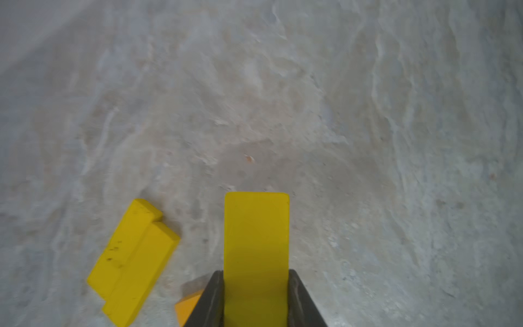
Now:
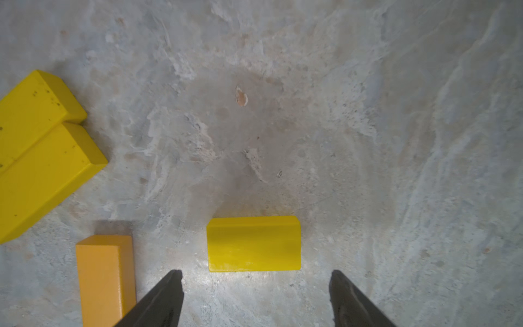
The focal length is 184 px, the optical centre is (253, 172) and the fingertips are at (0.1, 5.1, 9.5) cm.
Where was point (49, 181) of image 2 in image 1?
[150, 264]
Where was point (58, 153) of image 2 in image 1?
[152, 242]
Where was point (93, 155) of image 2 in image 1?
[172, 235]
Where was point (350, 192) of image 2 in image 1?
[350, 184]
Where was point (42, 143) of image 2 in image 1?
[142, 240]
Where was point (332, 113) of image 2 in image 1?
[309, 140]
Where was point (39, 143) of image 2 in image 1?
[141, 241]
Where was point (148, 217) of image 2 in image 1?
[216, 267]
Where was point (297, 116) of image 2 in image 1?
[287, 153]
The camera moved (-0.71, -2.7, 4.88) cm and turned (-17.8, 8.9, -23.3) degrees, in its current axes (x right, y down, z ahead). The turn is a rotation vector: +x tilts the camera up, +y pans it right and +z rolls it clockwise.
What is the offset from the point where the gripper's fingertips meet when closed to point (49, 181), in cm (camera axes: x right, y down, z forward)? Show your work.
In image 1: (150, 264)
Lens distortion: small
Corrected for the turn = (150, 264) rotated by (17.8, -8.9, 23.3) degrees = (99, 154)
Parallax in x = 99 - 49 = 50 px
Pixels from centre = 99 - 253 = -154 px
Depth = (focal length * move right - pixels from centre * move ahead) / parallax = (184 * (-0.71) - (-154) * 4.88) / 50 = (-130.64 - (-751.52)) / 50 = 620.88 / 50 = 12.4 cm
Right of the camera = (x - centre x) * depth / focal length = (49 - 253) * 12.4 / 184 = -13.7 cm
Down from the camera = (y - centre y) * depth / focal length = (181 - 172) * 12.4 / 184 = 0.6 cm
Offset = (right, down, depth) - fingertips = (-13.7, 0.6, 12.4) - (0.1, 5.1, 9.5) = (-13.8, -4.5, 2.9) cm
Between the fingers? no
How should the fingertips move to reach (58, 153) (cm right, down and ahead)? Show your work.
In image 1: (152, 242)
Lens distortion: small
Corrected for the turn = (152, 242) rotated by (17.8, -8.9, 23.3) degrees = (106, 133)
Parallax in x = 106 - 58 = 48 px
Pixels from centre = 106 - 253 = -147 px
Depth = (focal length * move right - pixels from centre * move ahead) / parallax = (184 * (-0.71) - (-147) * 4.88) / 48 = (-130.64 - (-717.36)) / 48 = 586.72 / 48 = 12.2 cm
Right of the camera = (x - centre x) * depth / focal length = (58 - 253) * 12.2 / 184 = -12.9 cm
Down from the camera = (y - centre y) * depth / focal length = (153 - 172) * 12.2 / 184 = -1.3 cm
Offset = (right, down, depth) - fingertips = (-12.9, -1.3, 12.2) - (0.1, 5.1, 9.5) = (-13.0, -6.4, 2.7) cm
Between the fingers? no
